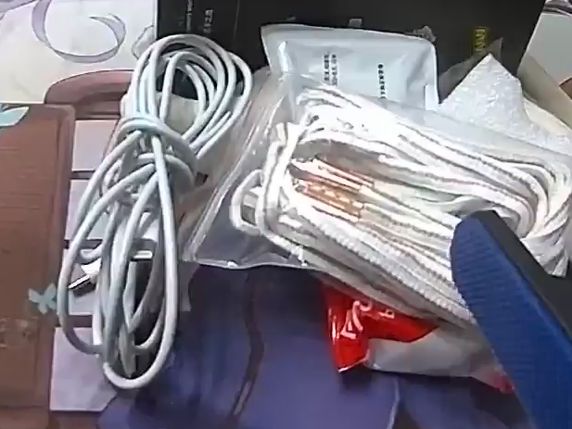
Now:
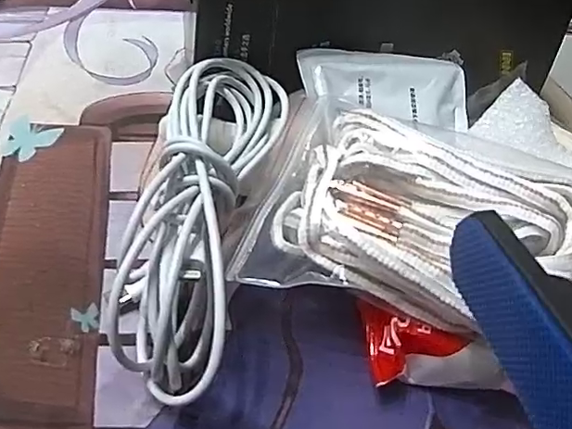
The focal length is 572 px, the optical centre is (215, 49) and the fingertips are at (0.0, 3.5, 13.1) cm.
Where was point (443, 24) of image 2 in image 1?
[416, 0]
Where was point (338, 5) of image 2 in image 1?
out of view
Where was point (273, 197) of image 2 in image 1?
[232, 176]
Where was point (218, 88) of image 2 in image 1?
[179, 64]
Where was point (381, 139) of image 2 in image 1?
[344, 116]
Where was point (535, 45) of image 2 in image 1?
[511, 23]
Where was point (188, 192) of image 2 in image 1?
[143, 170]
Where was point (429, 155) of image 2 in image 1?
[394, 133]
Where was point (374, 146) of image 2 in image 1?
[336, 123]
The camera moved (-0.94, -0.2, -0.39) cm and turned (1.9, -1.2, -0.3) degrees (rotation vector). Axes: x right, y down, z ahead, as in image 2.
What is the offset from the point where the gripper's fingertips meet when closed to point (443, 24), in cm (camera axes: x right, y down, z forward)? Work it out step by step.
In image 1: (416, 0)
Lens distortion: too large to triangulate
Depth ≈ 23.0 cm
Right of the camera ≈ 9.7 cm
Down from the camera ≈ -1.1 cm
From the fingertips = (right, down, depth) − fingertips = (9.7, -1.1, 23.0) − (0.0, 3.5, 13.1) = (9.7, -4.6, 9.9) cm
Would closing now pinch that exact spot? no
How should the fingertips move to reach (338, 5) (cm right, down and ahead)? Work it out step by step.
In image 1: out of view, so can't triangulate
Depth ≈ 22.1 cm
Right of the camera = (x − centre x) × depth / focal length = (338 − 215) × 22.1 / 572 = 4.8 cm
Down from the camera = (y − centre y) × depth / focal length = (5 − 49) × 22.1 / 572 = -1.7 cm
From the fingertips = (right, down, depth) − fingertips = (4.8, -1.7, 22.1) − (0.0, 3.5, 13.1) = (4.8, -5.2, 9.0) cm
Would closing now pinch that exact spot? no
